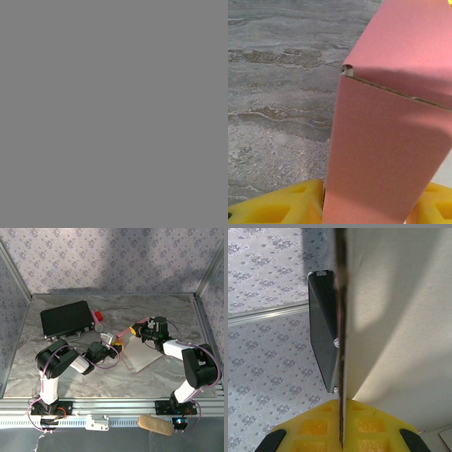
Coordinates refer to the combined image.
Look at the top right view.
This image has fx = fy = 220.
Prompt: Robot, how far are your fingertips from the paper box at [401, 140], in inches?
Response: 1.9 inches

